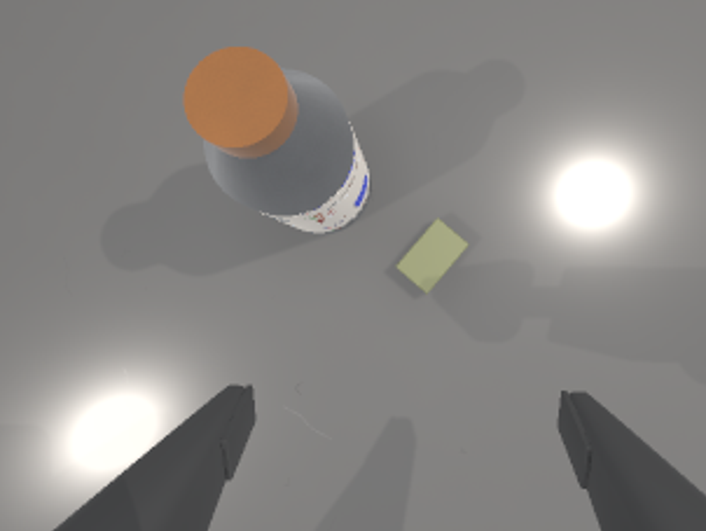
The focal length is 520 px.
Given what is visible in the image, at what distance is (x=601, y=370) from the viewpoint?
0.900 feet

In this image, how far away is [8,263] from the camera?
31.4cm

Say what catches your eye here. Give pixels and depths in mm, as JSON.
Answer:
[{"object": "bottle", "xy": [258, 120], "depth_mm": 145}, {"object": "block", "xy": [431, 256], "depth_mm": 272}]

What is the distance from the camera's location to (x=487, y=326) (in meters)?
0.282

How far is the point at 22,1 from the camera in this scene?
1.042 feet

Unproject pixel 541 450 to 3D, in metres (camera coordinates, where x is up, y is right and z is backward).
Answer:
(-0.097, 0.101, -0.278)

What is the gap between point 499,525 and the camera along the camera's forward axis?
11.01 inches

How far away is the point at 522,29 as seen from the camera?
282 millimetres

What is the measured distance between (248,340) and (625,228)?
0.714ft

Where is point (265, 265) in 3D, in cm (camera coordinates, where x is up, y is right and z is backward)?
(0.1, -4.8, -29.7)

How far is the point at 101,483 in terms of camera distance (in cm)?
30.5

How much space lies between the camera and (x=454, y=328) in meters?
0.284
